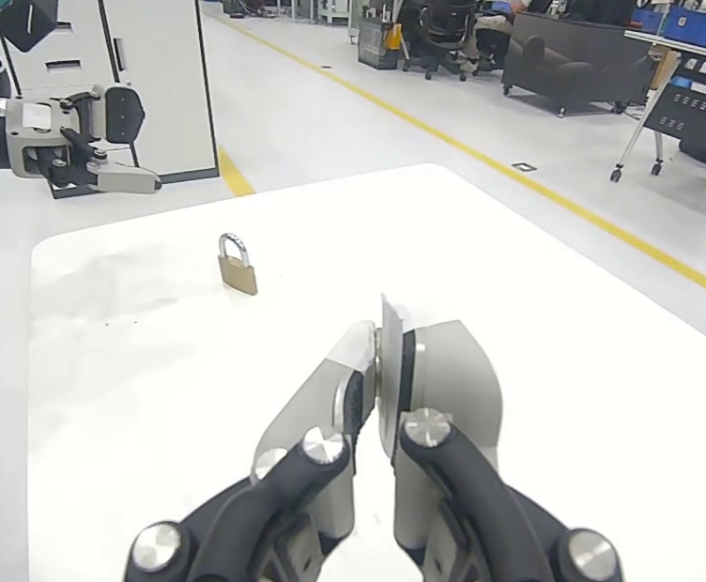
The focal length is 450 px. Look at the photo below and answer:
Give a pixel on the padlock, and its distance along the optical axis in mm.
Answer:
(237, 264), 463 mm

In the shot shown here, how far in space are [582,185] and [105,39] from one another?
239.4 cm

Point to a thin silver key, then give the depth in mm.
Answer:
[378,361], 111 mm

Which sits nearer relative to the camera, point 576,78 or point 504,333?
point 504,333

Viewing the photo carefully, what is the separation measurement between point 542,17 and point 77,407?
4.317 m

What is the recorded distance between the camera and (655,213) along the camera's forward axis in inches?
90.62

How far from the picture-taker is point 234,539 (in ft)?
0.217

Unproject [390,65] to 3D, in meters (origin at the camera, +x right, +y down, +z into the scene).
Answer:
(0.384, -2.145, 4.366)

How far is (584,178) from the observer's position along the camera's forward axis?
2599mm

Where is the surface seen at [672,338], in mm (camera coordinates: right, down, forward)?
(322, 46, 436)

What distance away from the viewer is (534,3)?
3867 mm

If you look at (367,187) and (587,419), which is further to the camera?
(367,187)

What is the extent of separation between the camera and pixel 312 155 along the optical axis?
2.642 metres

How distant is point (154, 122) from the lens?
1926mm

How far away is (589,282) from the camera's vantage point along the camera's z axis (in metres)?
0.507

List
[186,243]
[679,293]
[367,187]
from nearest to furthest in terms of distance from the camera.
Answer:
1. [186,243]
2. [367,187]
3. [679,293]

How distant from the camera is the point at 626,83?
3825mm

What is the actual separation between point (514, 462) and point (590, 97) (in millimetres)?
4292

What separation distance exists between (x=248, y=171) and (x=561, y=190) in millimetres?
1678
